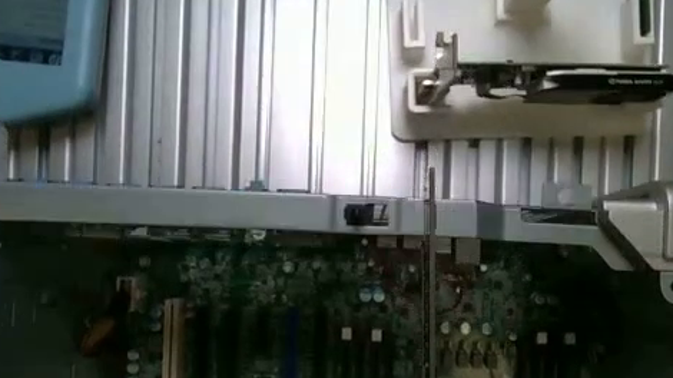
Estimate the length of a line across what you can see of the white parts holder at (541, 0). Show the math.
Actual size ≈ 17.8 cm
Edges: (390, 27), (638, 22)
Apparent size = √((638 − 390)² + (27 − 22)²) = 248 px
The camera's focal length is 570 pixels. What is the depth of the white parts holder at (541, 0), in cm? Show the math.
Distance = focal length × actual size / apparent size = 570 × 17.8 / 248 = 40.9 cm
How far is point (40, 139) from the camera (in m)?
0.406
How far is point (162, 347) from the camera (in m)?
0.396
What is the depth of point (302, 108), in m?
0.420
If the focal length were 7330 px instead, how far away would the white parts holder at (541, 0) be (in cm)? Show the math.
Distance = focal length × actual size / apparent size = 7330 × 17.8 / 248 = 526.1 cm
